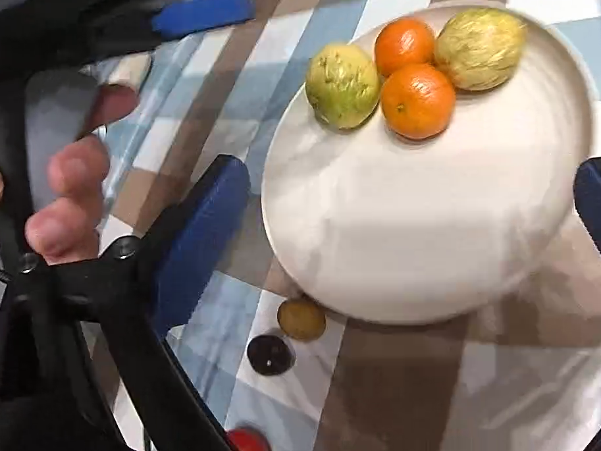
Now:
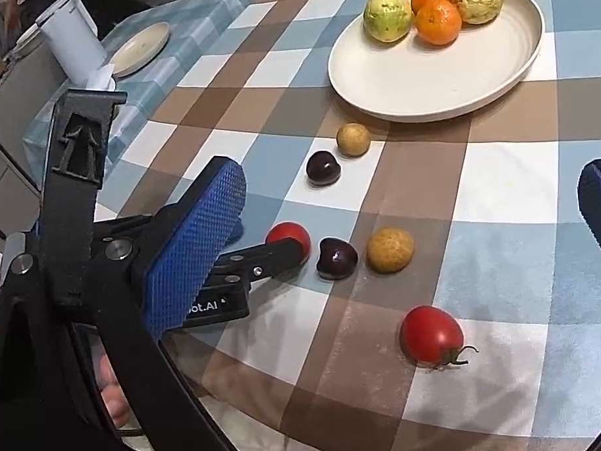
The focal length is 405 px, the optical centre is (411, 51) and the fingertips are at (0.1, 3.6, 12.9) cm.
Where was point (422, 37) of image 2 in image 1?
[393, 129]
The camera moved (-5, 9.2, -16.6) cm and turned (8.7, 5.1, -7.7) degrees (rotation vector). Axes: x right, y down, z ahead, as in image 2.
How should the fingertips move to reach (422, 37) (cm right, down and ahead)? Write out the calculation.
Match in image 1: (393, 129)
Lens distortion: small
With the camera's turn undone = (393, 129) rotated by (-8.7, -5.1, 7.7) degrees = (340, 190)
Parallax in y = 190 - 37 = 153 px
Pixels from centre = 190 - 51 = 139 px
Depth = (focal length * move down - pixels from centre * move ahead) / parallax = (405 * 9.2 - 139 * (-16.6)) / 153 = (3726 - (-2307.4)) / 153 = 6033.4 / 153 = 39.4 cm
Right of the camera = (x - centre x) * depth / focal length = (422 - 411) * 39.4 / 405 = 1.1 cm
Down from the camera = (y - centre y) * depth / focal length = (37 - 51) * 39.4 / 405 = -1.4 cm
Offset = (right, down, depth) - fingertips = (1.1, -1.4, 39.4) - (0.1, 3.6, 12.9) = (1.0, -5.0, 26.5) cm
Between the fingers? no
